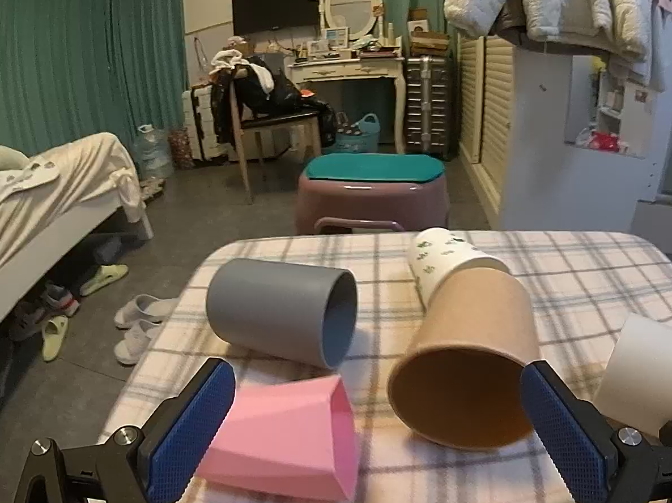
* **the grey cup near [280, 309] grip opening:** 6.4 centimetres
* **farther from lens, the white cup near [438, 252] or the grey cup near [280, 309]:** the white cup
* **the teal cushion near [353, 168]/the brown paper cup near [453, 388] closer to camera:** the brown paper cup
